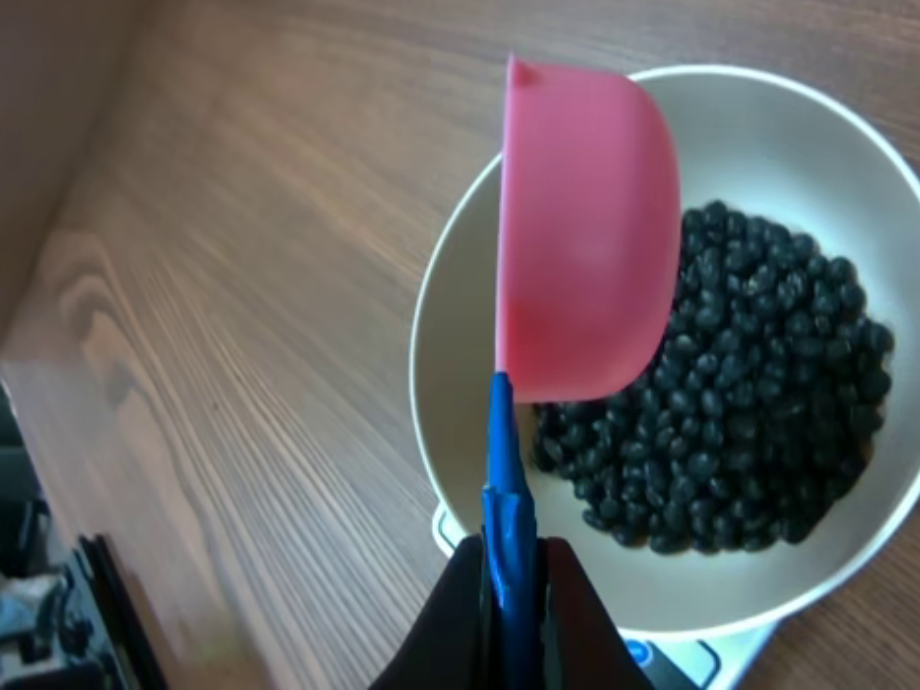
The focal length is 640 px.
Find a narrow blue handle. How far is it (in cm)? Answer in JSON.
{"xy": [500, 506], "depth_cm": 8.0}
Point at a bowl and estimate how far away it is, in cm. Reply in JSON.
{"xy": [781, 152], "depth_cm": 19.4}
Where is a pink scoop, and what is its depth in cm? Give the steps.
Location: (592, 205)
Endpoints: (583, 398), (596, 72)
Size in pixels = sqrt((596 - 583)^2 + (398 - 72)^2) = 326 px
Physical size: about 7.0 cm
Distance = focal length * physical size / size in pixels = 640 * 7.0 / 326 = 13.7 cm
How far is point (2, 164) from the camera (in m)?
0.686
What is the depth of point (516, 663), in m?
0.071
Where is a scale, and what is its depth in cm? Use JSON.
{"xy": [706, 663], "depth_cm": 23.4}
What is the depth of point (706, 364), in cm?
21.3
